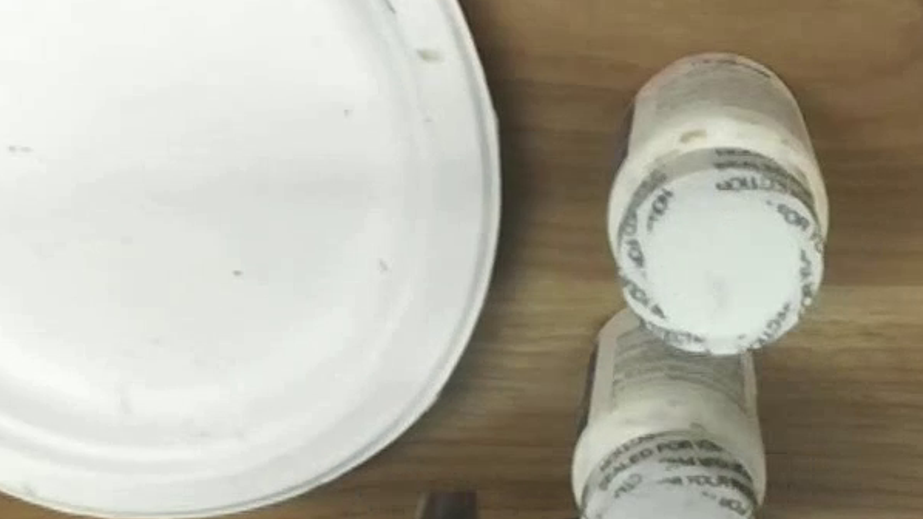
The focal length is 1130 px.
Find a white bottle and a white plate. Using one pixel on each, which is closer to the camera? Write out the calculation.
White bottle: pixel (720, 212), depth: about 21.4 cm
White plate: pixel (74, 93), depth: about 30.1 cm
Comparison: 21.4 < 30.1
Closer to the camera: white bottle
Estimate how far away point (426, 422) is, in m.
0.343
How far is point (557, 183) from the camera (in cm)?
30.3
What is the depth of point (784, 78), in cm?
28.5
